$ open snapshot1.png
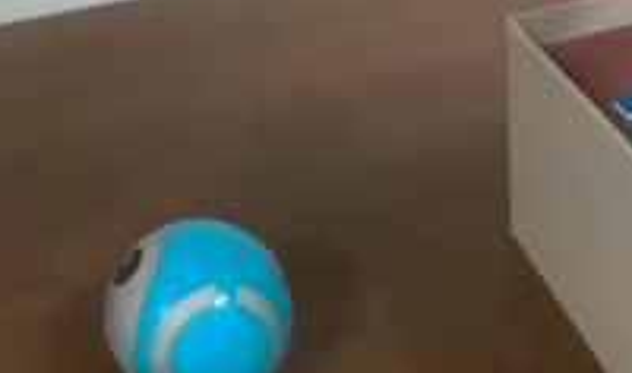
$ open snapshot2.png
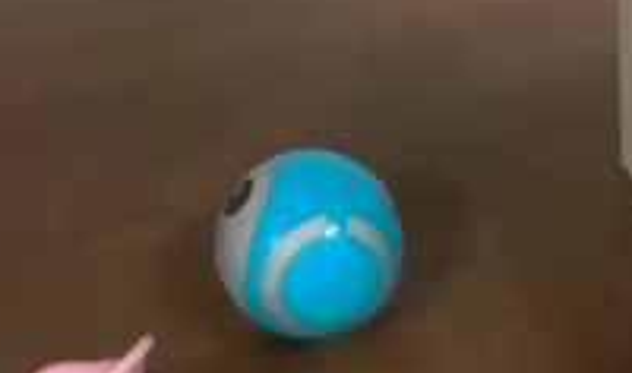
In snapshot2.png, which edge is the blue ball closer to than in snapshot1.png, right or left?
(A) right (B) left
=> A
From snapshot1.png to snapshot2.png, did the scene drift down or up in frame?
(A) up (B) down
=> A
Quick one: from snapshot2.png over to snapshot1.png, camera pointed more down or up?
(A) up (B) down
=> A
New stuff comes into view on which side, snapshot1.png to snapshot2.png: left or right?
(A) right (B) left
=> B
